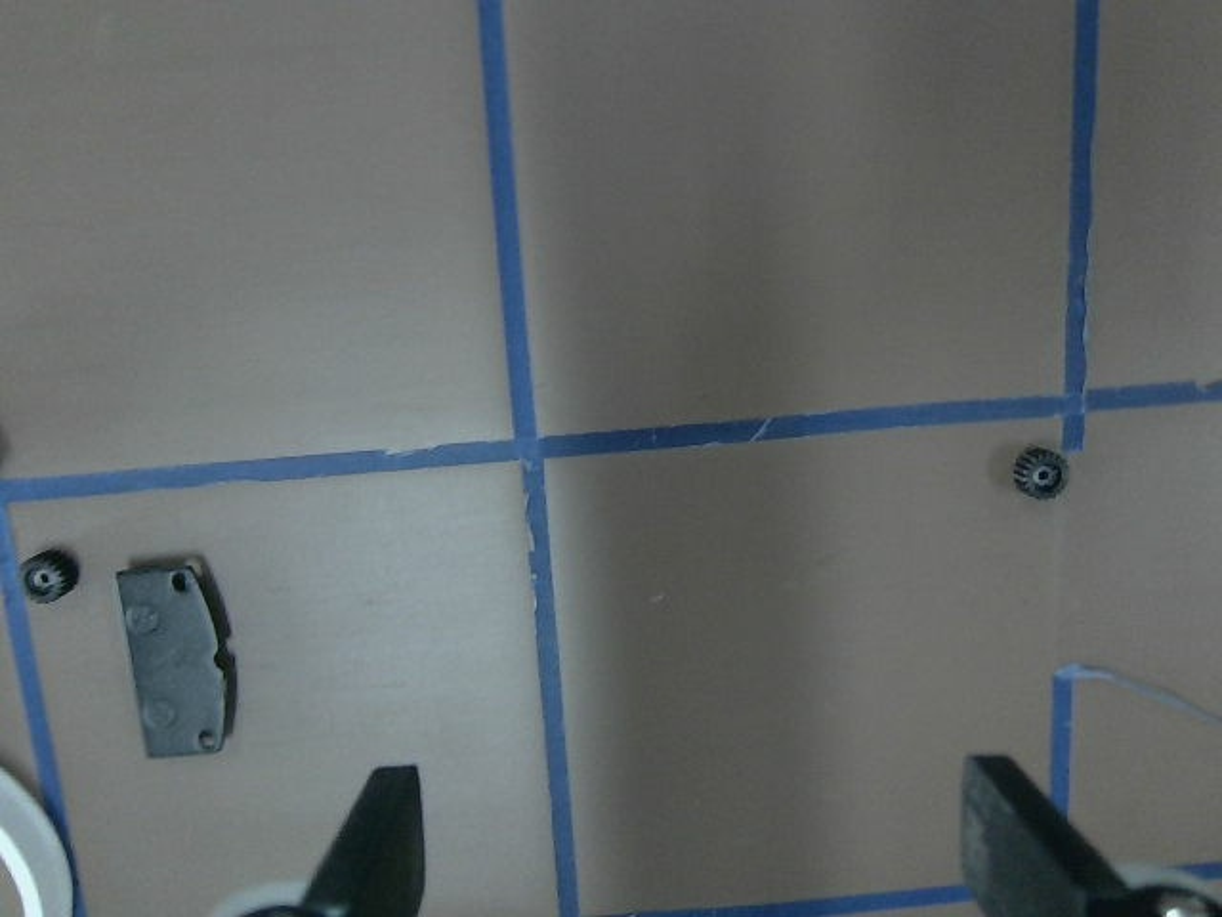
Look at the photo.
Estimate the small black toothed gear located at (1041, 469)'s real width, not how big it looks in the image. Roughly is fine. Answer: About 23 mm.
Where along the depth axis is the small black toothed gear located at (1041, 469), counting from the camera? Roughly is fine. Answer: About 390 mm.
